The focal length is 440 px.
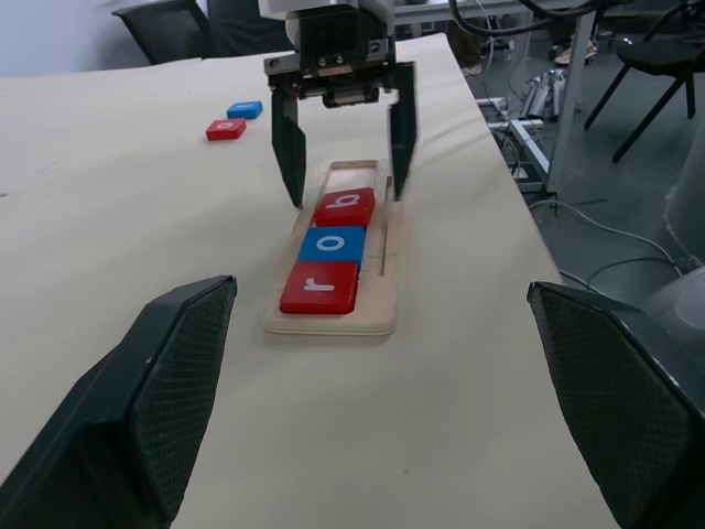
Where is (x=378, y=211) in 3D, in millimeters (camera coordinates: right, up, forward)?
(14, 32, 241)

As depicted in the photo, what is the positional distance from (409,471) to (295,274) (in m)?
0.10

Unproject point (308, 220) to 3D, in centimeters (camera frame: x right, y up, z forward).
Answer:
(-2.4, 2.7, 24.0)

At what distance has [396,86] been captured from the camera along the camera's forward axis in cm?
24.1

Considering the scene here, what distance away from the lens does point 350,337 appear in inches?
7.01

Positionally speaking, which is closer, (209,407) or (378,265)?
(209,407)

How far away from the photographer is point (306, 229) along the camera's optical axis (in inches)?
9.17

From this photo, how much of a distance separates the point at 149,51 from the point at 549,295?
1.17 meters

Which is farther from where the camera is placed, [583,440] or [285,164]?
[285,164]

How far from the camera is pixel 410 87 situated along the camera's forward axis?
0.764 feet

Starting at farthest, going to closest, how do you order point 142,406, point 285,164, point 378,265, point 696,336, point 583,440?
point 696,336 → point 285,164 → point 378,265 → point 583,440 → point 142,406

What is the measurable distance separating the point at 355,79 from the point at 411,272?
119 mm

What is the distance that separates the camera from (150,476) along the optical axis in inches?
2.42

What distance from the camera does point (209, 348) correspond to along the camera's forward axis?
8.4cm

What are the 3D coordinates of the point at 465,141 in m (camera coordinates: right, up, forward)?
(0.086, 0.098, 0.330)

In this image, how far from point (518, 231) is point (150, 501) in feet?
0.69

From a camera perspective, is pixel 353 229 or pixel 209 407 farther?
pixel 353 229

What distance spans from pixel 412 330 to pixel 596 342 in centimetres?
10.6

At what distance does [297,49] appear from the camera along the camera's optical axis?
0.762 ft

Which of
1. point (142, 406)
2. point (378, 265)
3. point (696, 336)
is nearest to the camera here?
point (142, 406)

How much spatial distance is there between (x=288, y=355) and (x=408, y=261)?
0.08 m

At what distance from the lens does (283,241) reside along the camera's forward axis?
0.788 feet

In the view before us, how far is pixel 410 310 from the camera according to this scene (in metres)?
0.19
